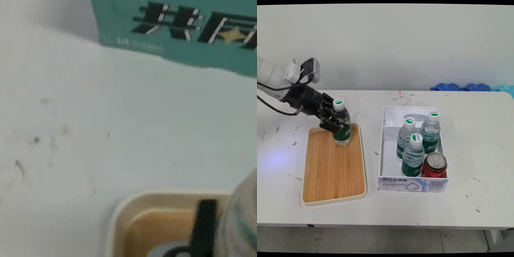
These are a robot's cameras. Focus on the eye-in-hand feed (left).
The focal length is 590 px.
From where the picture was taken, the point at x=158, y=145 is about 320 mm away.
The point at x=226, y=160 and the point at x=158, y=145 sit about 37 mm from each other.
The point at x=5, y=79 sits 345 mm from the camera.
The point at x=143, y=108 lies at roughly 330 mm from the camera.
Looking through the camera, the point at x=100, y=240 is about 297 mm away.
